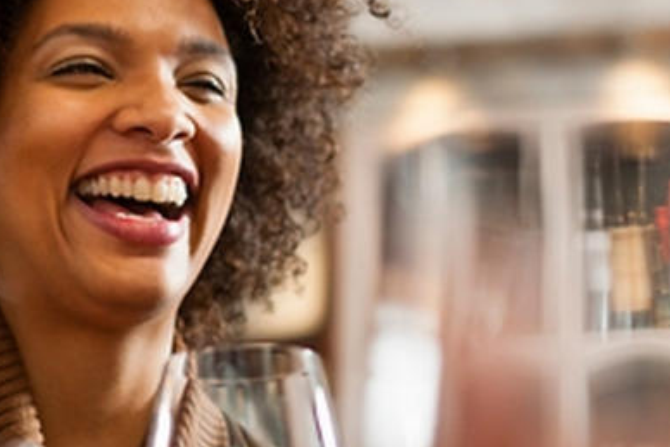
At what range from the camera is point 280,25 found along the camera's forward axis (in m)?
1.74

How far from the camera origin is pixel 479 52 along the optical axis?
3.76 m

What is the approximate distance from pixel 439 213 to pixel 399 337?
28 millimetres

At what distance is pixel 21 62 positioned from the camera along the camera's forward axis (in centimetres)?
163

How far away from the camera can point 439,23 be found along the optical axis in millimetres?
3697

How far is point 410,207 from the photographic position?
0.40 meters

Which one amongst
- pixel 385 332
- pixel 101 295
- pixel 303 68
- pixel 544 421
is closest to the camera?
pixel 544 421

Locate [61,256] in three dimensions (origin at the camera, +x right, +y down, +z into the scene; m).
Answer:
(-0.22, 0.03, 1.54)

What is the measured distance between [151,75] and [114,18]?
63 mm

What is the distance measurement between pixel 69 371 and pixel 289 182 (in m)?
0.40

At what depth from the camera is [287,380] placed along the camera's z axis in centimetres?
86

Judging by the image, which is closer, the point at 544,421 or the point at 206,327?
the point at 544,421

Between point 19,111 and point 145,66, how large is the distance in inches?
4.3

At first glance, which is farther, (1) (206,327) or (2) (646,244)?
(1) (206,327)

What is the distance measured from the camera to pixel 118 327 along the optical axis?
1533 mm

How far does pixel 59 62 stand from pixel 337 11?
0.33 metres

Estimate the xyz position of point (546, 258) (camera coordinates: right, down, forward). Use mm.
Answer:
(38, 6, 356)

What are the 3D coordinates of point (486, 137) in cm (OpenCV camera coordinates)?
(4, -2, 51)

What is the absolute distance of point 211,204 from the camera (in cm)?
158

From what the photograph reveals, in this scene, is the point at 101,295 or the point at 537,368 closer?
the point at 537,368

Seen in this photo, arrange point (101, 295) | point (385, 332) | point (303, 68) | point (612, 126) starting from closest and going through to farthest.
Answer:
point (385, 332)
point (612, 126)
point (101, 295)
point (303, 68)

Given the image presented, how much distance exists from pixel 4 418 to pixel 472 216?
42.8 inches

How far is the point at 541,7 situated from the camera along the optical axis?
3660 millimetres
